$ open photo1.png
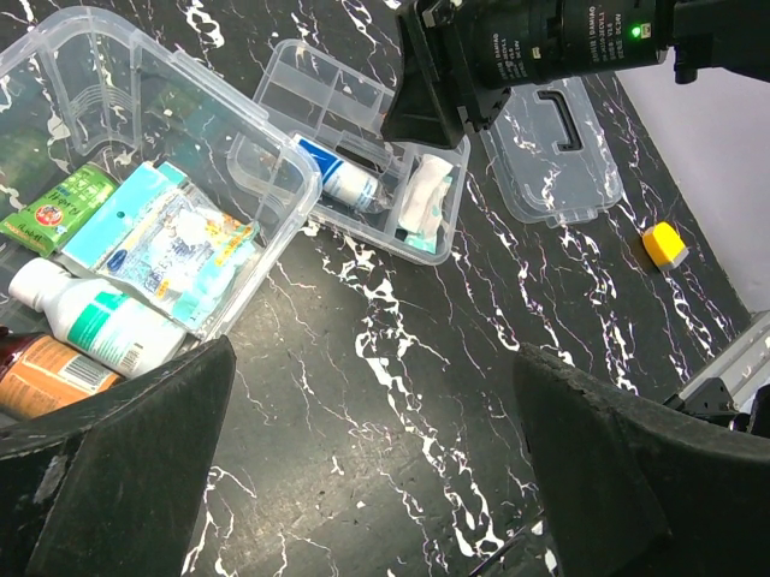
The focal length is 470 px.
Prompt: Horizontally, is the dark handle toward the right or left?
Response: right

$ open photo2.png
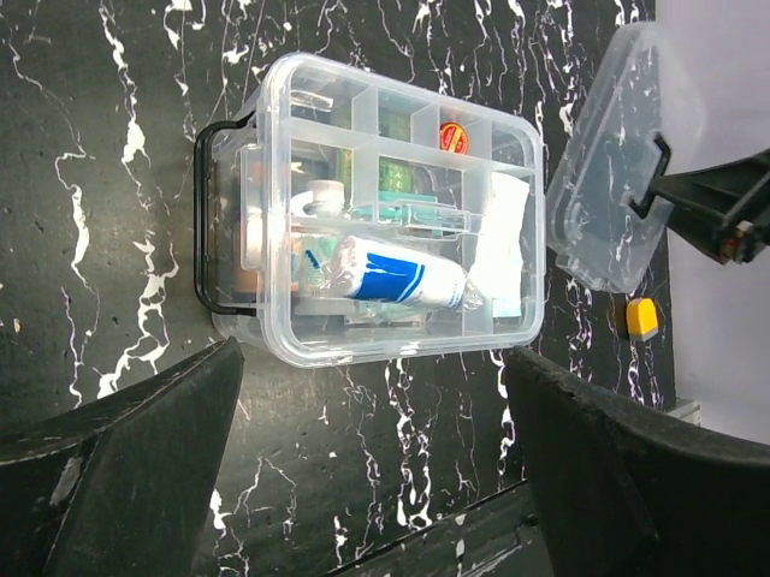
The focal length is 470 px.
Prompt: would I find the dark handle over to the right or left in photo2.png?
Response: left

